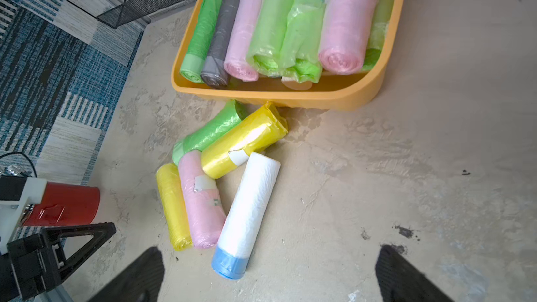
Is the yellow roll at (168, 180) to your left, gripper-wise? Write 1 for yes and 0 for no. 1
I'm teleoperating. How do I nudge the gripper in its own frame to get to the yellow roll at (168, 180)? left 16.9 cm, down 13.6 cm and forward 23.5 cm
